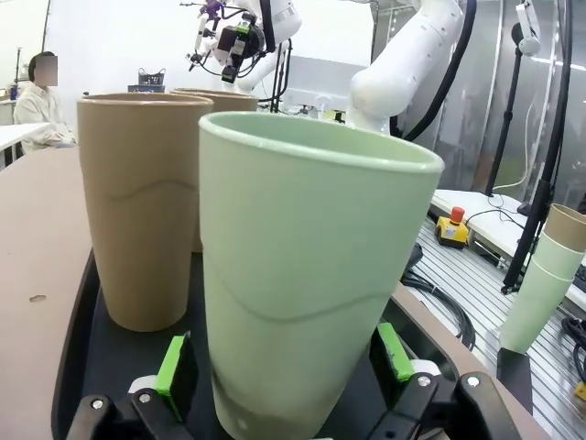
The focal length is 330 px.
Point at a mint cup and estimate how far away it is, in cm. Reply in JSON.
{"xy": [314, 206], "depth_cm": 7.3}
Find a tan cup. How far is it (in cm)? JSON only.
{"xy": [139, 137], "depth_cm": 15.3}
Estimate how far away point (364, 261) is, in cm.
8.1
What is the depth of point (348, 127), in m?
0.138
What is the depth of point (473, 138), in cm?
271.8
